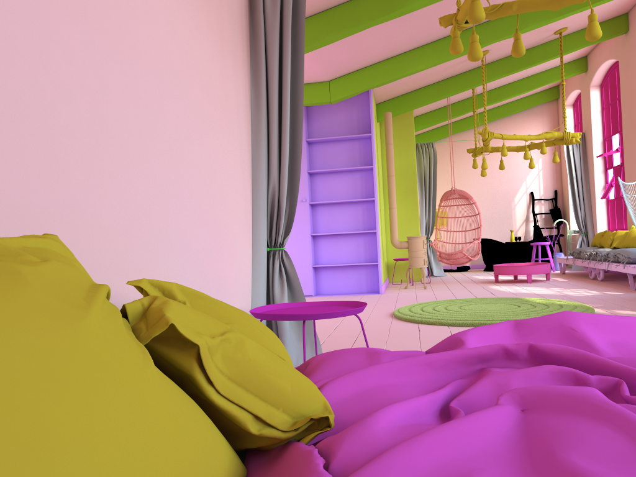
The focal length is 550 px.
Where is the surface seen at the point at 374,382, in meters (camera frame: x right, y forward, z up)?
(0.15, 1.42, -0.35)

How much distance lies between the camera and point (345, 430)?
1.06 meters

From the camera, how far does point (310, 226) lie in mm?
8245

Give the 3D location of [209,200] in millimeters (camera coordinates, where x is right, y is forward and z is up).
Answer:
(-542, 2754, 223)

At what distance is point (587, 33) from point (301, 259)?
5.23 meters

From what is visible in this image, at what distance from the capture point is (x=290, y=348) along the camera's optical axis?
11.1ft

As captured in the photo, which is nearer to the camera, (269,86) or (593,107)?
(269,86)

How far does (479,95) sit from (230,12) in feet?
28.3

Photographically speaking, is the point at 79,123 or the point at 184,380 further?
the point at 79,123

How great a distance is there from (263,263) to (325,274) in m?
4.95

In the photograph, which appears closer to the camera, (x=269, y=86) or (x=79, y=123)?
(x=79, y=123)

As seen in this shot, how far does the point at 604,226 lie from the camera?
1049 centimetres

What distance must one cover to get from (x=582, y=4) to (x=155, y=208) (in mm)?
6667

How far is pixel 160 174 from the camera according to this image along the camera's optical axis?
87.5 inches

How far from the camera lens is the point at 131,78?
2026 mm

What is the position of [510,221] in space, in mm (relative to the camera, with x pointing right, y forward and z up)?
(4512, 12927, 550)

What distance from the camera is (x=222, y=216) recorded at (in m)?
2.93

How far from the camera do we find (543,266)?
28.2 feet

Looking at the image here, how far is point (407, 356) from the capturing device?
1.75 metres

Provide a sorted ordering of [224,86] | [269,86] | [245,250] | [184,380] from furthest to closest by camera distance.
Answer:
[269,86] → [245,250] → [224,86] → [184,380]

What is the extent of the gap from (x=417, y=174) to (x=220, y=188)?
8.96m

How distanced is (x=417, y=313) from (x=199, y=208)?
325 centimetres

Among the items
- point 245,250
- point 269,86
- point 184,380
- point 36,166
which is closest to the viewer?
point 184,380
